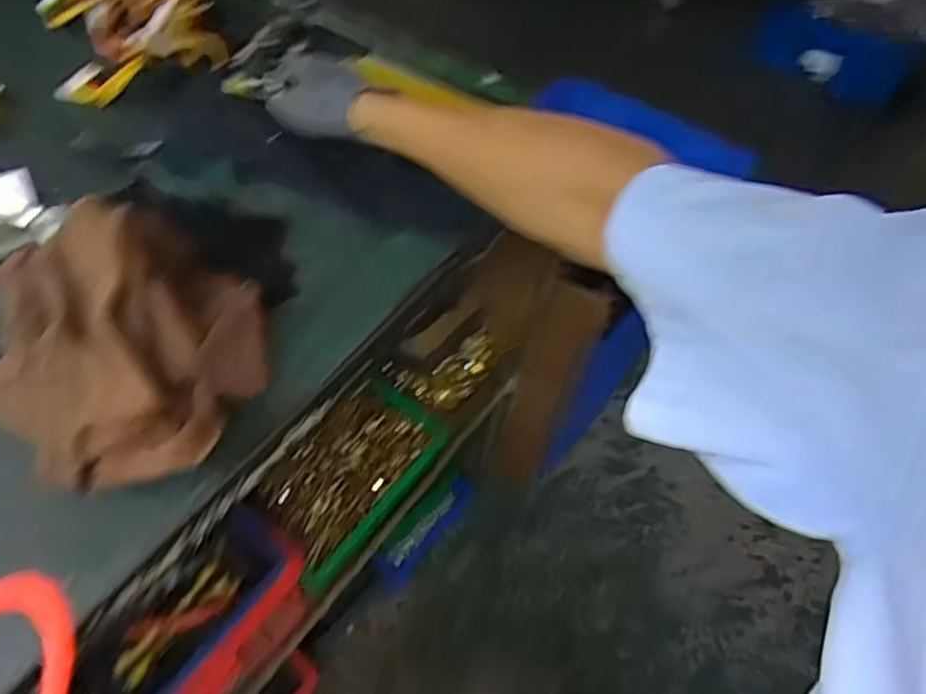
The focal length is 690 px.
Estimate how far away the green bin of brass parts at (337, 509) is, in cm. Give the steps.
Edges: (438, 417), (300, 583)
Actual span: about 26.4 cm
Span in pixels = sqrt((438 - 300)^2 + (583 - 417)^2) = 216 px
Distance from the camera = focal length * actual span / span in pixels = 690 * 26.4 / 216 = 84.3 cm
